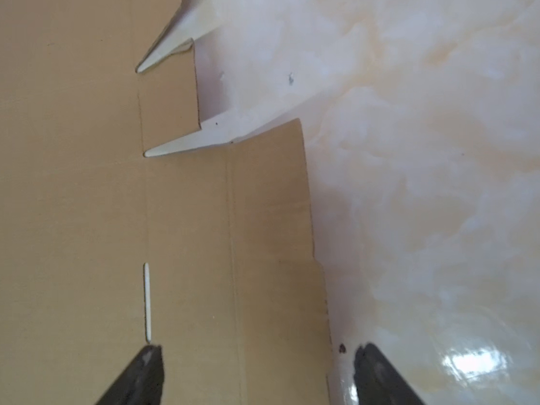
can u tell if the cardboard at (19,253) is left or right of gripper Answer: The cardboard at (19,253)? left.
What advance is still needed to bring the fingertips level with the cardboard at (19,253), in cm? Answer: Estimated 10.3 centimeters.
